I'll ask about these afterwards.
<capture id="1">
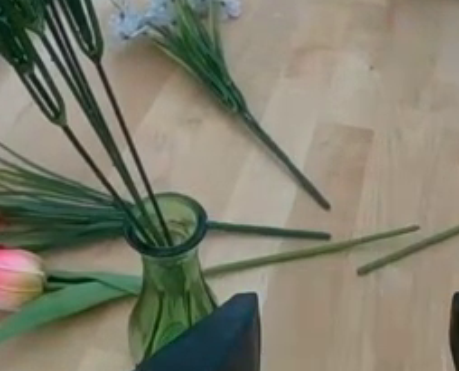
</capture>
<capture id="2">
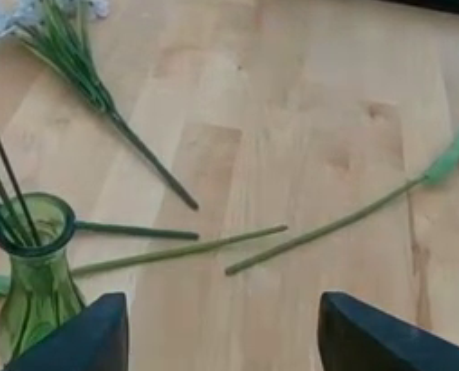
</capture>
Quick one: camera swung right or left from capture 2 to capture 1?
left
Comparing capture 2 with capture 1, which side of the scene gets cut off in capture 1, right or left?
right
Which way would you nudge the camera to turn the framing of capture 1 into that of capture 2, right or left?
right
